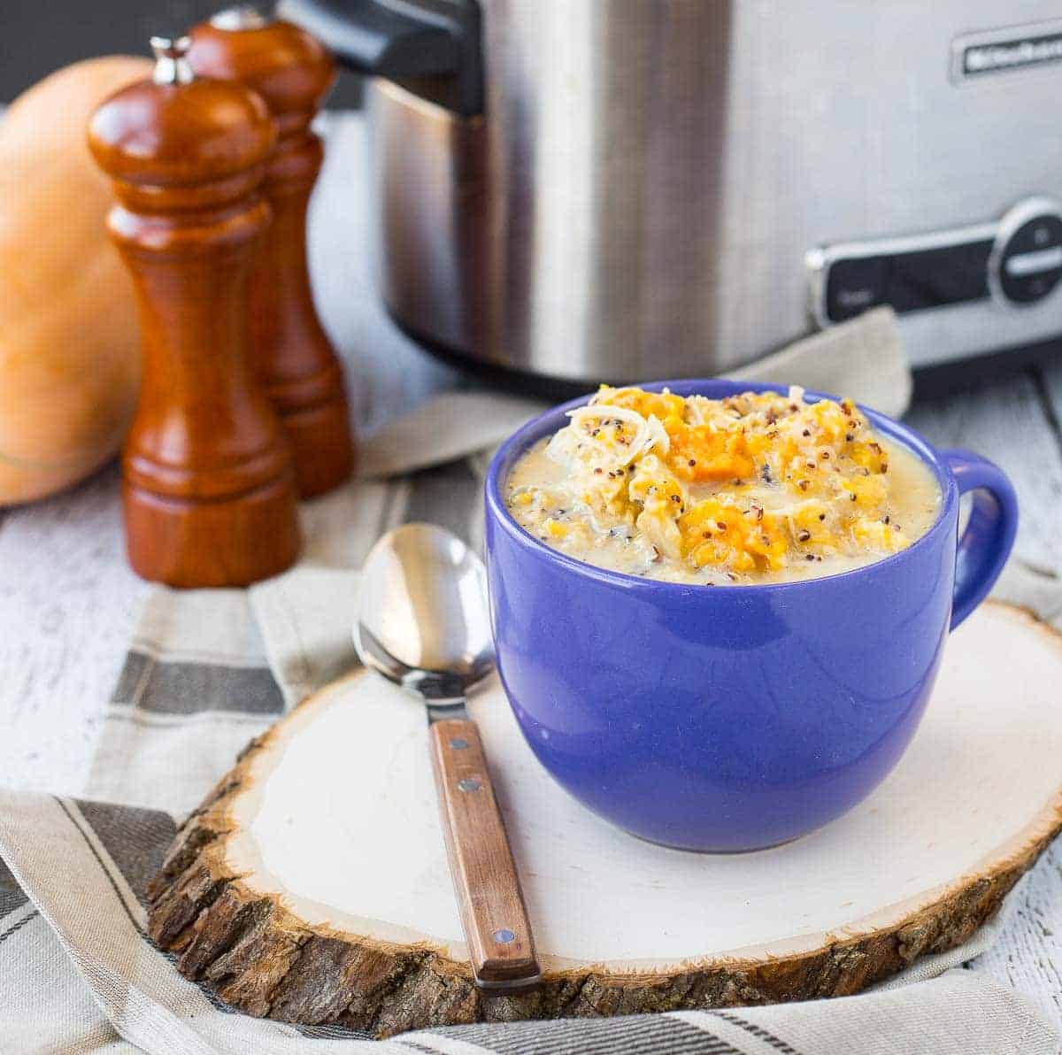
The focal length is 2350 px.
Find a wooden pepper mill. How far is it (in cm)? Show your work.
Position in the image: (195, 330)
Opposite edges: (173, 42), (216, 586)
Apparent size = √((216 − 173)² + (586 − 42)²) = 546 px
True size ≈ 16.8 cm
Depth = focal length × true size ÷ apparent size = 2350 × 16.8 ÷ 546 = 72.3 cm
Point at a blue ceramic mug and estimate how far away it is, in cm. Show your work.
Position in the image: (733, 666)
Opposite edges: (511, 704), (983, 597)
Apparent size = √((983 − 511)² + (704 − 597)²) = 484 px
True size ≈ 11.0 cm
Depth = focal length × true size ÷ apparent size = 2350 × 11.0 ÷ 484 = 53.4 cm
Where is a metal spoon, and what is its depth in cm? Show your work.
Position in the image: (440, 671)
Opposite edges: (404, 527), (510, 989)
Apparent size = √((510 − 404)² + (989 − 527)²) = 474 px
True size ≈ 12.6 cm
Depth = focal length × true size ÷ apparent size = 2350 × 12.6 ÷ 474 = 62.5 cm
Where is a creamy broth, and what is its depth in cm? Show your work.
Position in the image: (721, 488)
Opposite edges: (508, 481), (938, 494)
Apparent size = √((938 − 508)² + (494 − 481)²) = 430 px
True size ≈ 10.0 cm
Depth = focal length × true size ÷ apparent size = 2350 × 10.0 ÷ 430 = 54.7 cm
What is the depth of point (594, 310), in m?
0.769
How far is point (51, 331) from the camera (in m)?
0.767
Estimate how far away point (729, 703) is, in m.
0.527
